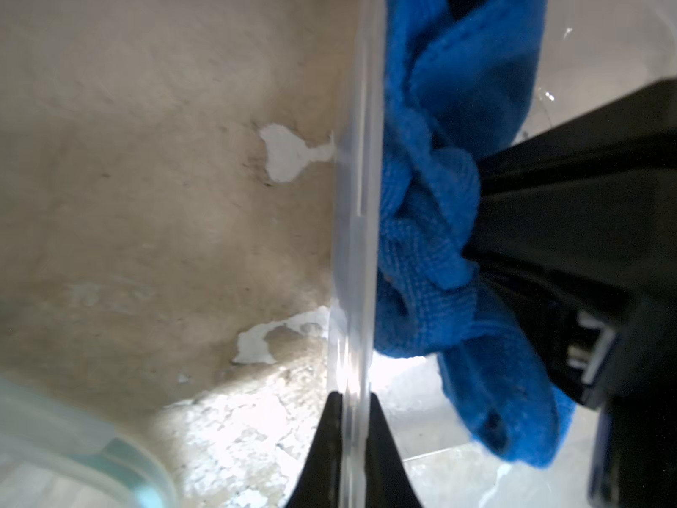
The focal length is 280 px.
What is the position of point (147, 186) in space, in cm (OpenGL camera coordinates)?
(-6.5, 2.2, -10.2)

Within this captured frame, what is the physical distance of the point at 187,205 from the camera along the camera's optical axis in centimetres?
10.6

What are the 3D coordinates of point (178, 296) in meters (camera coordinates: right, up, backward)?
(-0.058, -0.015, -0.108)

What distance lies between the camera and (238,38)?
104 mm

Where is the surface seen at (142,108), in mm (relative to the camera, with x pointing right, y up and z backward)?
(-65, 46, -99)

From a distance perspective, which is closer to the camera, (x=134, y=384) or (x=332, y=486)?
(x=332, y=486)

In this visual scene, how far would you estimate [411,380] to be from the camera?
14.3 centimetres

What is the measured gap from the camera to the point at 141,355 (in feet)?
0.35

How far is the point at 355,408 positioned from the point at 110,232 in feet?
0.31

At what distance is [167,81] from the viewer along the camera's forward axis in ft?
0.33

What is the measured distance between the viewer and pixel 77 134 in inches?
3.73

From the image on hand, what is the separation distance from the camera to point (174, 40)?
0.10m

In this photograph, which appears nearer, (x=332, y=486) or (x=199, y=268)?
(x=332, y=486)

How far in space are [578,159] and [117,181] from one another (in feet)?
0.43

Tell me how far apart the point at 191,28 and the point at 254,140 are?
1.51 inches

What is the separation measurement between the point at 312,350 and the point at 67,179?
0.10 m

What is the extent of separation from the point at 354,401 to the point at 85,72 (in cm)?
12.5

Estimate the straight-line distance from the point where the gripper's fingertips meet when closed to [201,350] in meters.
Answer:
0.06

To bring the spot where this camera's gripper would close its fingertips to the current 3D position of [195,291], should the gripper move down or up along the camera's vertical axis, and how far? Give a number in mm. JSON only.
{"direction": "up", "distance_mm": 36}

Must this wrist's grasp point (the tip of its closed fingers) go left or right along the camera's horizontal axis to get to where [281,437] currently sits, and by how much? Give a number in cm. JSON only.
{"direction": "left", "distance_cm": 3.0}

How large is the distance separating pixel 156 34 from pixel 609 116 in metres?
0.13

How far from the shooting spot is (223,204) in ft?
0.36

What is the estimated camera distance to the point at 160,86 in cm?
10.0

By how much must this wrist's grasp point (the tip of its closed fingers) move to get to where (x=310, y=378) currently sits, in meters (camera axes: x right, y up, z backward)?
(-0.018, -0.002, -0.031)
